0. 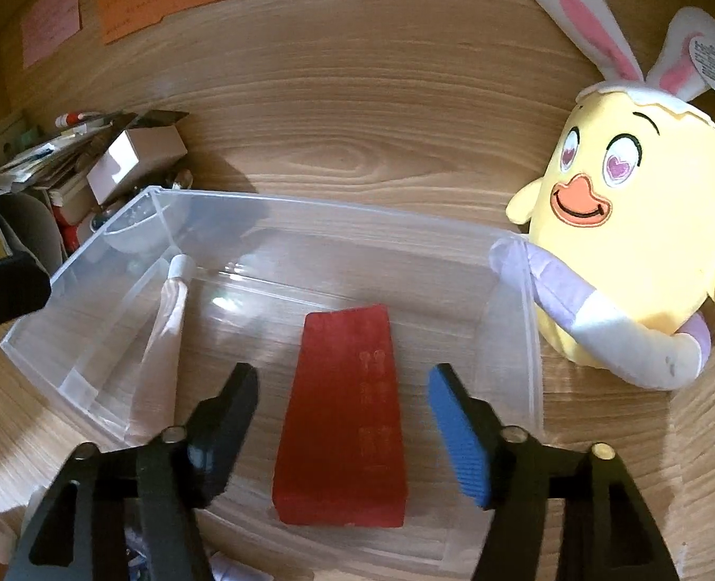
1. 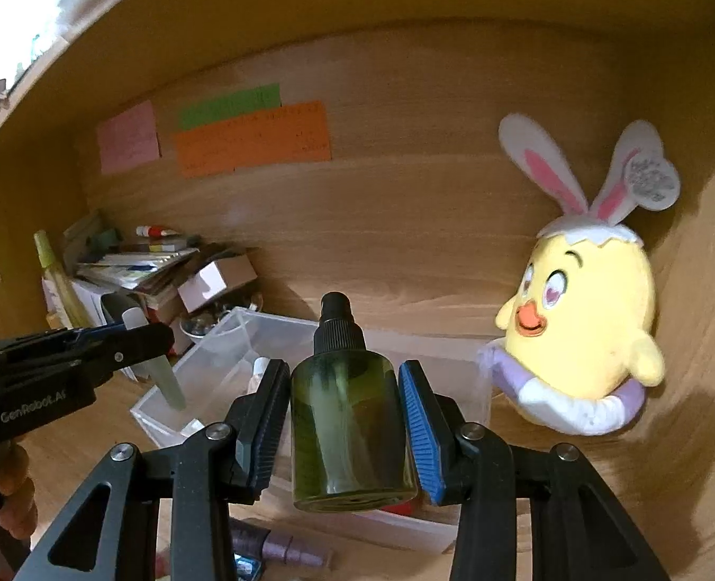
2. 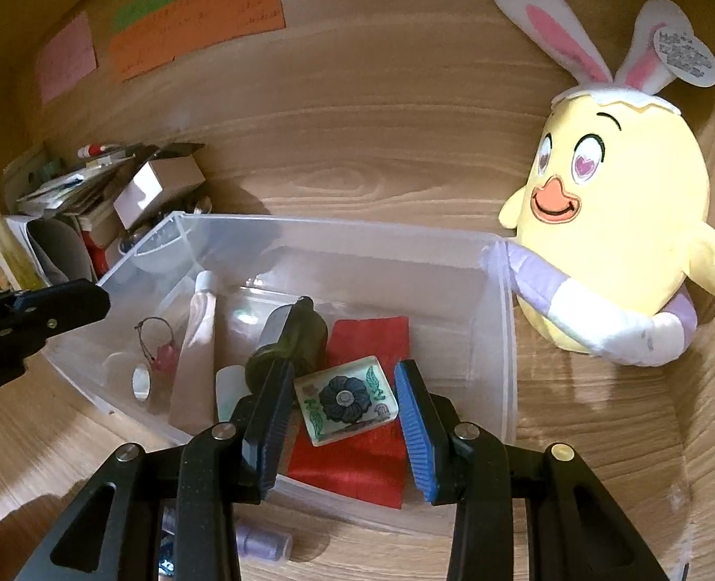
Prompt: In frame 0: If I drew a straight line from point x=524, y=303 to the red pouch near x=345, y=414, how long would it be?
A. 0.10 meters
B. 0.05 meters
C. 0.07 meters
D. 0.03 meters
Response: A

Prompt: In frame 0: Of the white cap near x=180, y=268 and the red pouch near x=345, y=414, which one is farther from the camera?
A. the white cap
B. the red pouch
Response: A

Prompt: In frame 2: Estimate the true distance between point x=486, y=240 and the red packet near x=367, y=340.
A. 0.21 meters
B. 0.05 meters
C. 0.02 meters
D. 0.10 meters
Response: D

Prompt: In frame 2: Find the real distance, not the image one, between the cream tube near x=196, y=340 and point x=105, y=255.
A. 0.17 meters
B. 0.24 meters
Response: A

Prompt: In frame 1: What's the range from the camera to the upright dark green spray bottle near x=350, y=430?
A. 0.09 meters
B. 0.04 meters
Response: A

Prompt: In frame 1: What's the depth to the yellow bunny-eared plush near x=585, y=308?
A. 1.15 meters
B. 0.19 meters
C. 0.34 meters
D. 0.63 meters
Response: B

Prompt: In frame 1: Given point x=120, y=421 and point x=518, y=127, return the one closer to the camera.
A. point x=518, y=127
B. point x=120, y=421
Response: A

